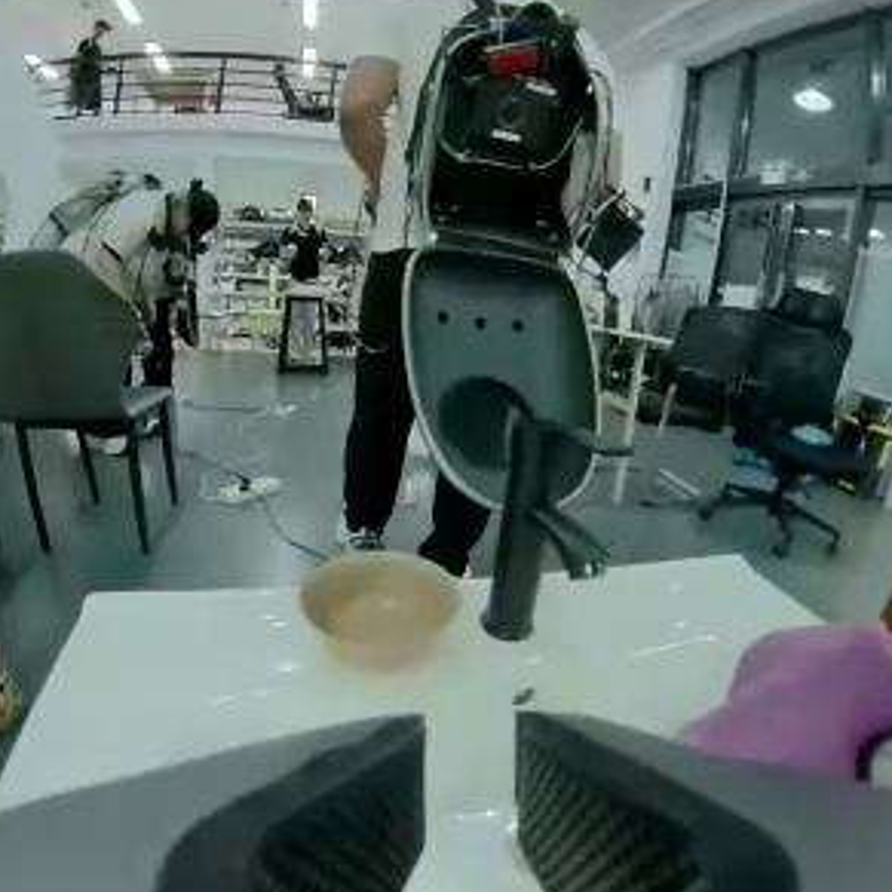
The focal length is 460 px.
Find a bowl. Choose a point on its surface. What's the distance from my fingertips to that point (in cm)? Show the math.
Where the fingertips would meet: at (495, 703), depth ~ 11.0 cm
Bowl: at (387, 611), depth ~ 34.6 cm
Ahead = object depth - fingertip depth = 34.6 - 11.0 = 23.6 cm
Right of the fingertips ~ -6.6 cm
Down from the fingertips ~ 4.0 cm
Straight-line distance = sqrt(ahead**2 + right**2 + down**2) = sqrt(23.6**2 + (-6.6)**2 + 4.0**2) = 24.8 cm
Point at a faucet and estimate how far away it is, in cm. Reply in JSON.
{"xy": [519, 525], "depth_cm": 31.8}
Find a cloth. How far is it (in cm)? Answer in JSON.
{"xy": [832, 703], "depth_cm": 11.1}
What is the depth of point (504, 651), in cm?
34.0
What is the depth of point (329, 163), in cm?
391.5
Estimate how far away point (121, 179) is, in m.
1.345
